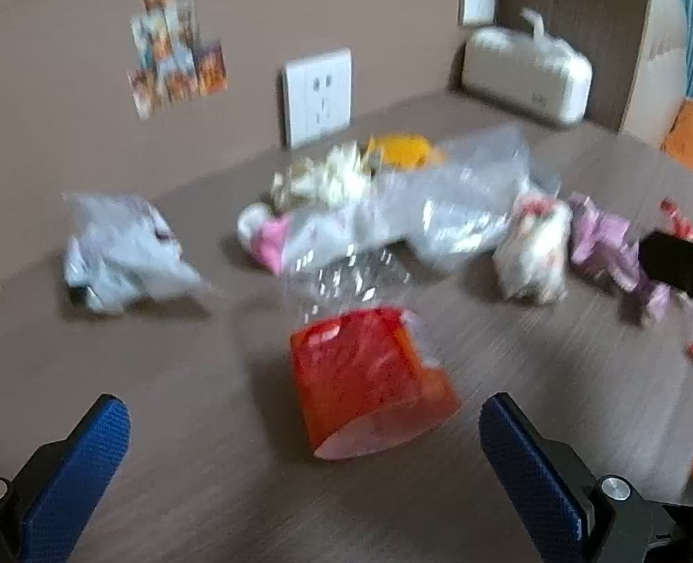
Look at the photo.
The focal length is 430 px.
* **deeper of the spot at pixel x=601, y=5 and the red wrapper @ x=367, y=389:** spot at pixel x=601, y=5
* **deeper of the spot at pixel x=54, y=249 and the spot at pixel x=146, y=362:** spot at pixel x=54, y=249
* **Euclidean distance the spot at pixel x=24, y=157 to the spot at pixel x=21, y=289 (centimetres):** 10
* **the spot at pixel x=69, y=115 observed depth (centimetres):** 25
